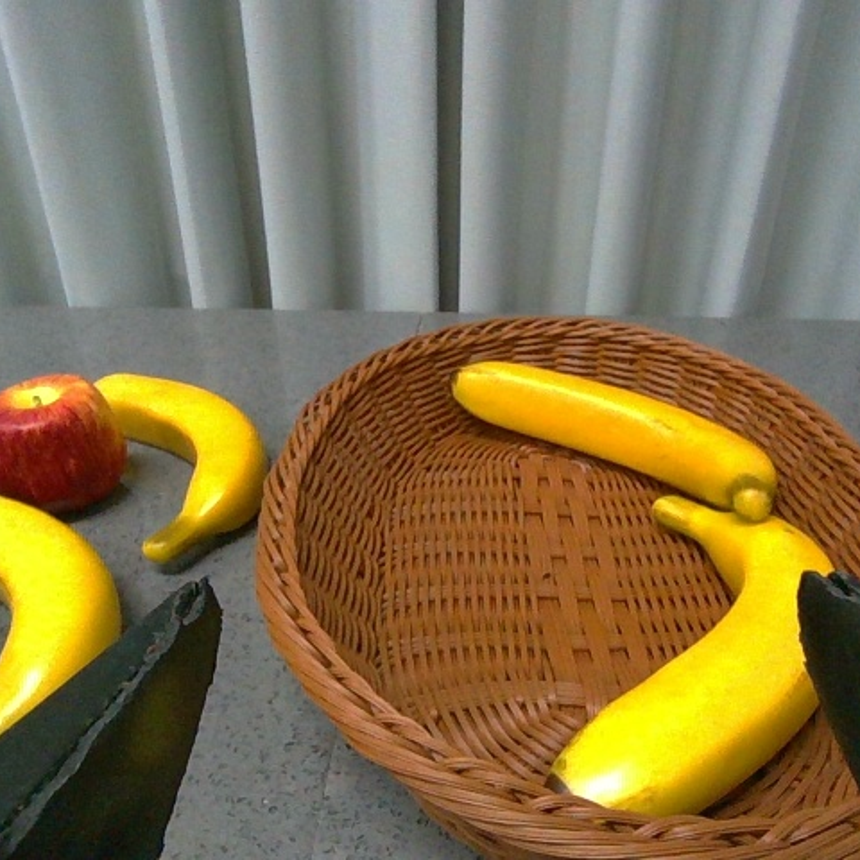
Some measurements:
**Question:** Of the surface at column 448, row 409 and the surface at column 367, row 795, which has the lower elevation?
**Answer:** the surface at column 367, row 795

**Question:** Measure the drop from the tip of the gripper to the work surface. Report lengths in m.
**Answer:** approximately 0.160 m

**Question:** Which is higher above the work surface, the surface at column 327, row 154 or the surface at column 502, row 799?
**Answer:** the surface at column 327, row 154

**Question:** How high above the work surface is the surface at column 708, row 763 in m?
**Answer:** approximately 0.043 m

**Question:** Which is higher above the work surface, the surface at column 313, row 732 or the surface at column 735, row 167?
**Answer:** the surface at column 735, row 167

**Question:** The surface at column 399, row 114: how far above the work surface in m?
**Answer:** approximately 0.169 m

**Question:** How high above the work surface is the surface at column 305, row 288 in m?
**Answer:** approximately 0.016 m

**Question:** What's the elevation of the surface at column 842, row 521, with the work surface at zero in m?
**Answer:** approximately 0.049 m

